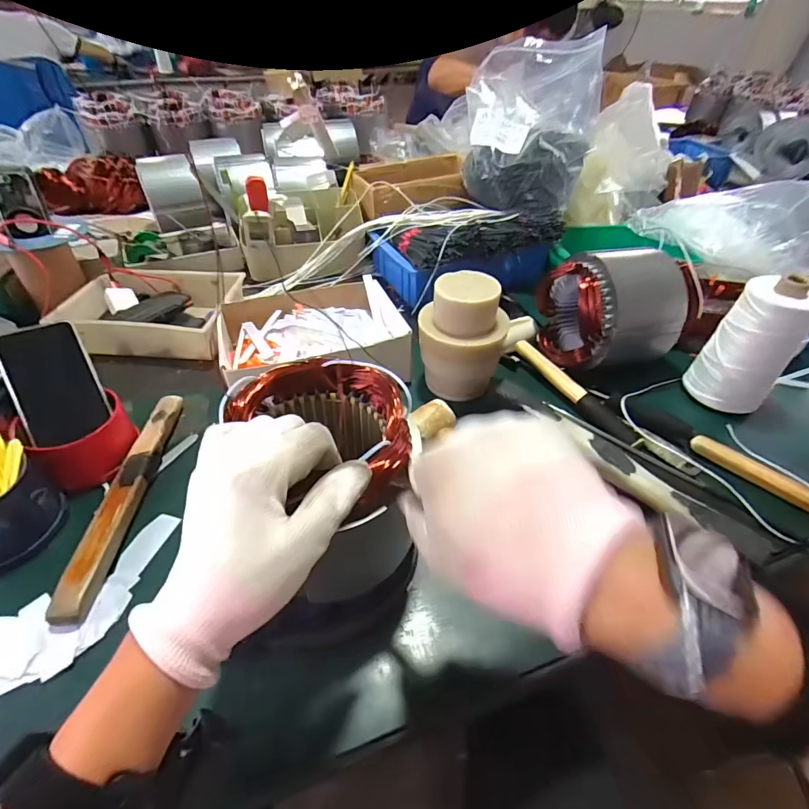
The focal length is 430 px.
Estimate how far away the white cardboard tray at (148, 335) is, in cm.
68.7
